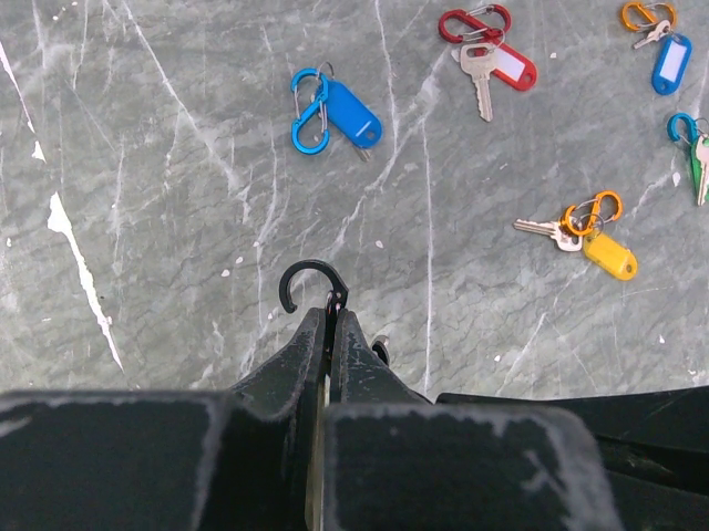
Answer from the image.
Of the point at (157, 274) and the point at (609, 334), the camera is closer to the point at (157, 274).
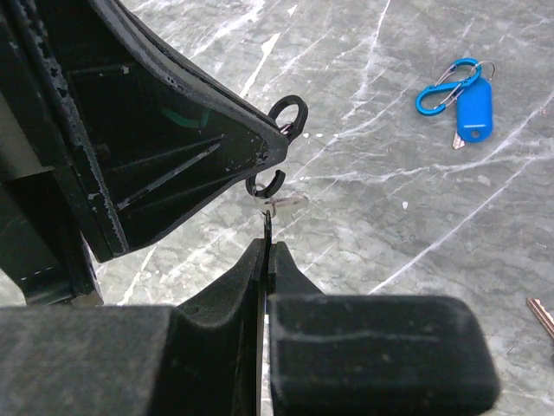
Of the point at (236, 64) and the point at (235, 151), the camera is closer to the point at (235, 151).
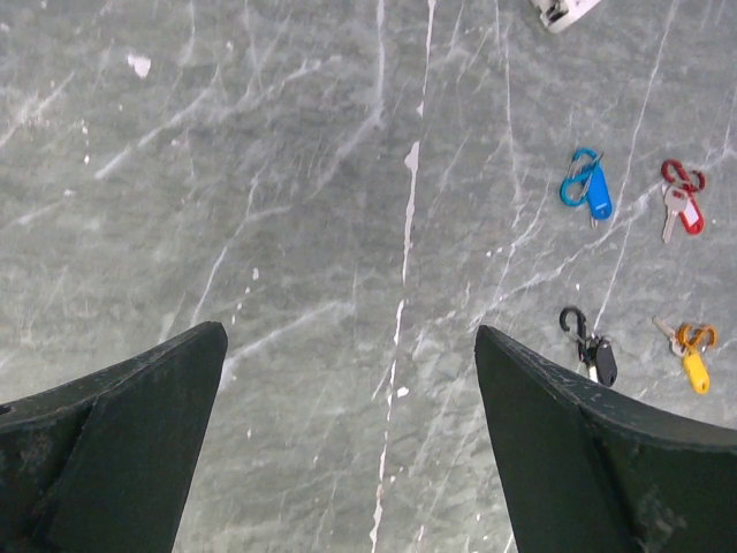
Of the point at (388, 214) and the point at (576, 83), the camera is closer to the point at (388, 214).
